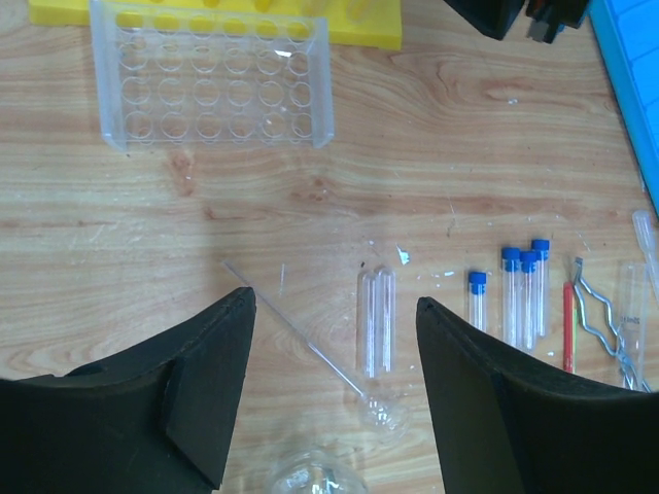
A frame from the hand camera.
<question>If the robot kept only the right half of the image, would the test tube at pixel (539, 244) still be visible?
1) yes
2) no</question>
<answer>1</answer>
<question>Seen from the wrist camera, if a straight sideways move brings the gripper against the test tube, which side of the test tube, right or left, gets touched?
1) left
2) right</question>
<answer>1</answer>
